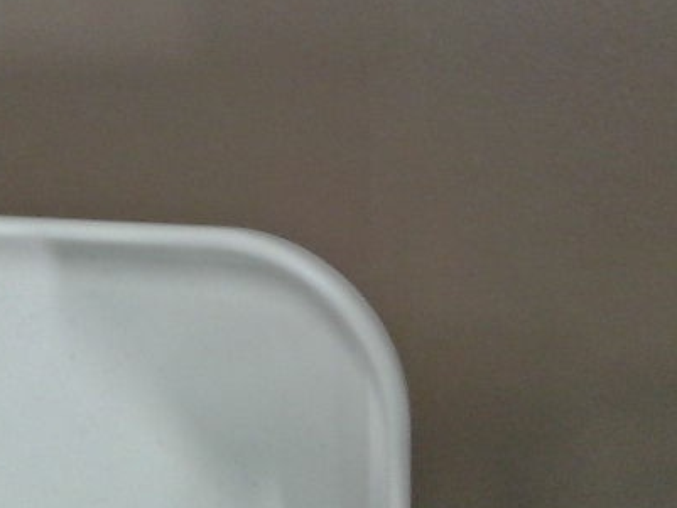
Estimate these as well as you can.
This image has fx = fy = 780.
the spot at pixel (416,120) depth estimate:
186 millimetres
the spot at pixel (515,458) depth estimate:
200 millimetres
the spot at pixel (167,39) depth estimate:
199 millimetres
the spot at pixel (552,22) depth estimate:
172 millimetres
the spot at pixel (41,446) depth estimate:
209 millimetres
